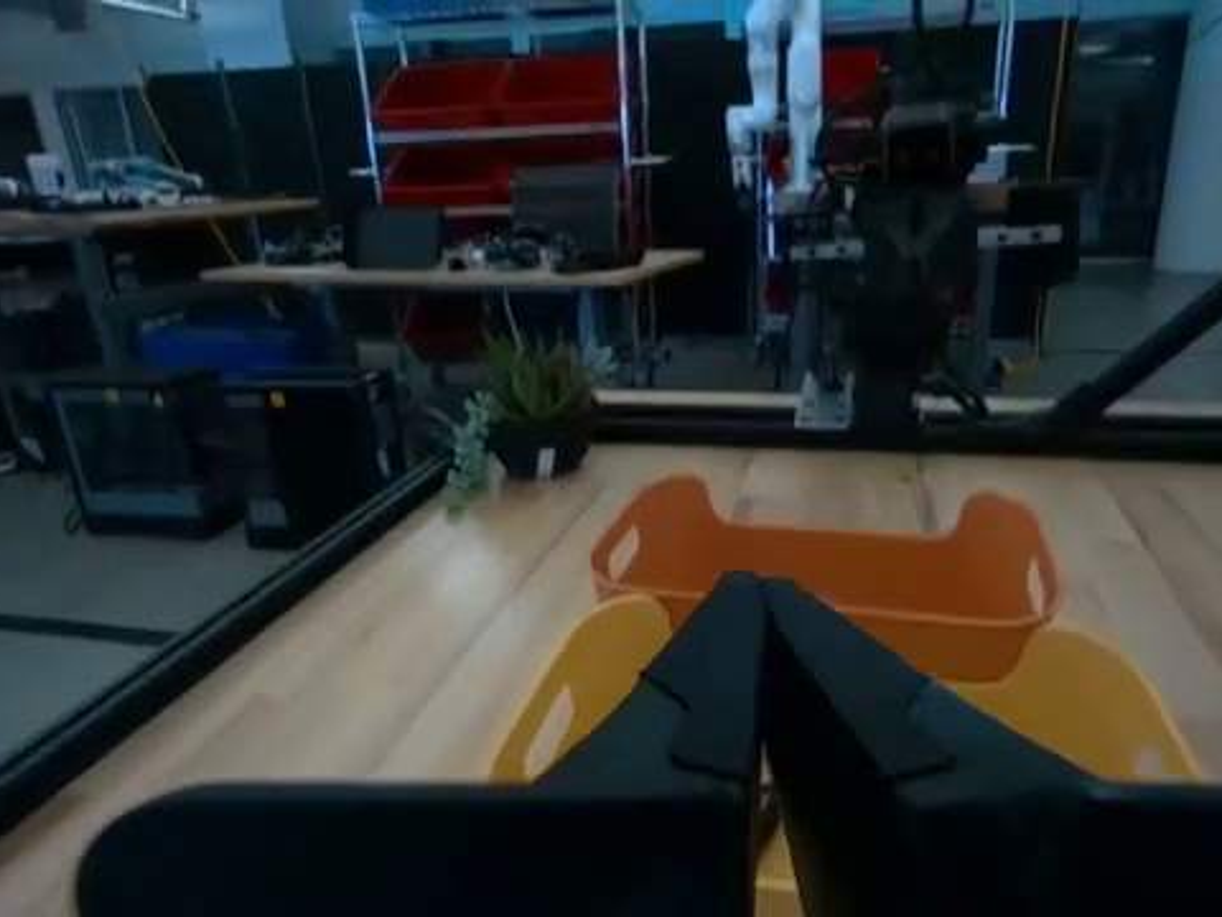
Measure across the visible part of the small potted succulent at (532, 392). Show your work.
Physical size: about 11.6 cm
Endpoints: (521, 478), (539, 341)
Size in pixels = sqrt((539 - 521)^2 + (478 - 341)^2) = 138 px
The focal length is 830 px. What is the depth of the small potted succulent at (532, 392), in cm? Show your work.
Distance = focal length * physical size / size in pixels = 830 * 11.6 / 138 = 69.8 cm
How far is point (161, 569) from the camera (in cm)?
245.8
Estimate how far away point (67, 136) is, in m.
3.868
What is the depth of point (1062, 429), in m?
0.701
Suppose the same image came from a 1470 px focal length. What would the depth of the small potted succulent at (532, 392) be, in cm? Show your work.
Distance = focal length * physical size / size in pixels = 1470 * 11.6 / 138 = 123.6 cm
